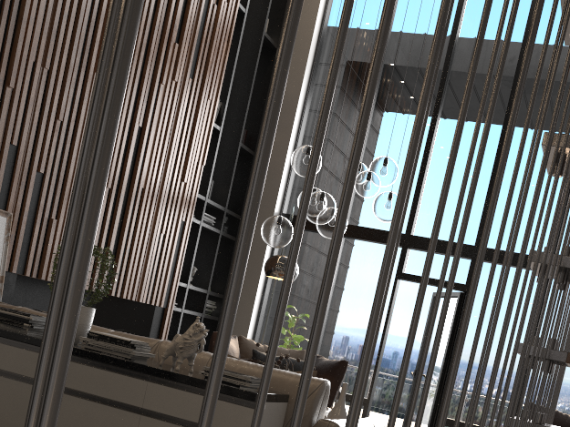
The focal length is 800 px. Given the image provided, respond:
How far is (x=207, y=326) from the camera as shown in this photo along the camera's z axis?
10258 mm

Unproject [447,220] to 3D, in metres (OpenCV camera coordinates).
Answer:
(1.95, 0.08, 9.72)

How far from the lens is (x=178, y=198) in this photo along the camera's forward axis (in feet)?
28.6

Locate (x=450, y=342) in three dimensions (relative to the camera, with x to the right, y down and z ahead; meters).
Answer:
(1.96, 1.51, 9.34)

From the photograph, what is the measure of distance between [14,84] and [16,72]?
4.7 inches

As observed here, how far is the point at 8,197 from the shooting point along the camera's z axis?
6488mm

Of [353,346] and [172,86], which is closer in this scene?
[172,86]

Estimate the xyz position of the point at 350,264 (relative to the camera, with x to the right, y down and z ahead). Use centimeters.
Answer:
(82, 63, 1006)

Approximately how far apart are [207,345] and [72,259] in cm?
1011

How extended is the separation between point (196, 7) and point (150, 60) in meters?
0.98

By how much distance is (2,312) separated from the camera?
14.2ft

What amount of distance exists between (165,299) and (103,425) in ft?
16.1

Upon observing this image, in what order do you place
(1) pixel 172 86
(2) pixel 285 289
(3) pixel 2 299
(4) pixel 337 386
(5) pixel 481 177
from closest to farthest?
(2) pixel 285 289 < (3) pixel 2 299 < (4) pixel 337 386 < (1) pixel 172 86 < (5) pixel 481 177

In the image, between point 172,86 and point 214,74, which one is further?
point 214,74

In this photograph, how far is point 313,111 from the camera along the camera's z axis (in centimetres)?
1071

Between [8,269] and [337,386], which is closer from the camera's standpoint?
[8,269]

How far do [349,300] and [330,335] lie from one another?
0.50 meters

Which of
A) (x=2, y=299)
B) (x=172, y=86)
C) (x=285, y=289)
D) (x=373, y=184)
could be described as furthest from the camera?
(x=172, y=86)

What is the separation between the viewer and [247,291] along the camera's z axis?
10200 mm

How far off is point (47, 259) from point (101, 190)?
692cm

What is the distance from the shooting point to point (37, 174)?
6.77 metres

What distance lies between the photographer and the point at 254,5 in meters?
10.5

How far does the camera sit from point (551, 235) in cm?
160
